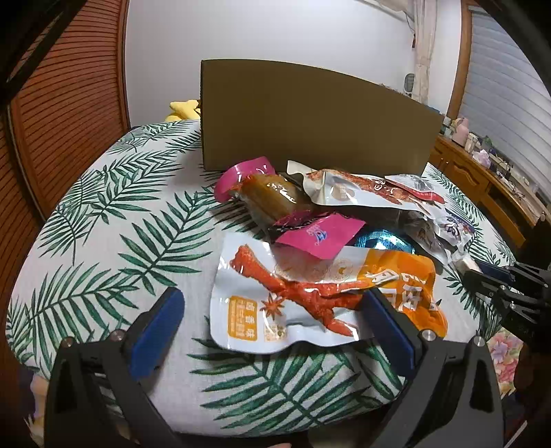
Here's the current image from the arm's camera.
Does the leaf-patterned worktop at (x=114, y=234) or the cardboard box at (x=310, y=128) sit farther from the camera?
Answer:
cardboard box
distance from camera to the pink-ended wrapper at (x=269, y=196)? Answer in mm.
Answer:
149
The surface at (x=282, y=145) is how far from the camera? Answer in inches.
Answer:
8.3
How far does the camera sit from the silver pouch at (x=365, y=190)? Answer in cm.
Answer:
16.2
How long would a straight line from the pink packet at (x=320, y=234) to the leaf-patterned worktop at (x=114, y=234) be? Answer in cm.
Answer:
16.2
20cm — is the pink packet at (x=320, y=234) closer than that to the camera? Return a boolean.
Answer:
True
